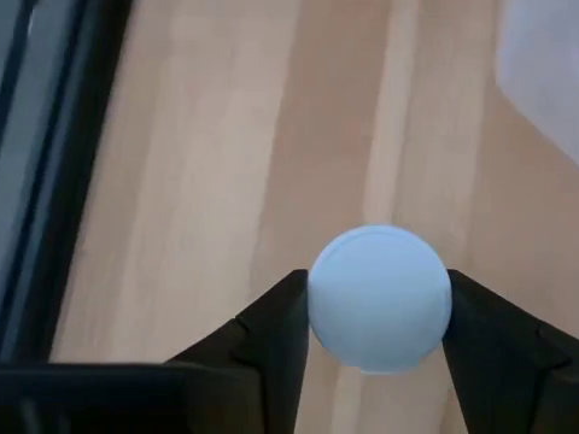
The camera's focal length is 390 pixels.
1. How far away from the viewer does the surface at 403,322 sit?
Roughly 88 millimeters from the viewpoint.
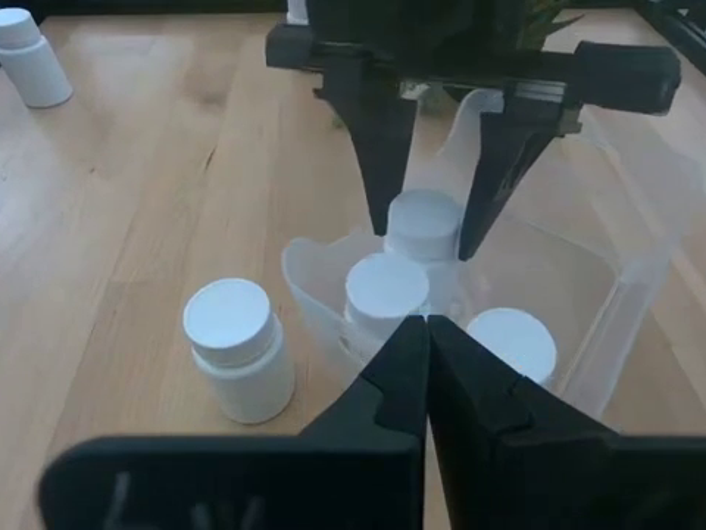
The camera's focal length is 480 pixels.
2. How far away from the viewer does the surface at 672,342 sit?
Roughly 262 millimeters from the viewpoint.
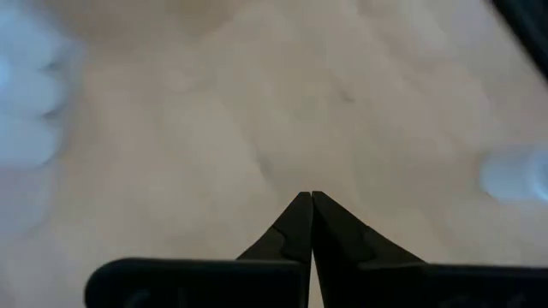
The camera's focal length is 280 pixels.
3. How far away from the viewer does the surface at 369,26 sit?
Roughly 233 millimeters from the viewpoint.
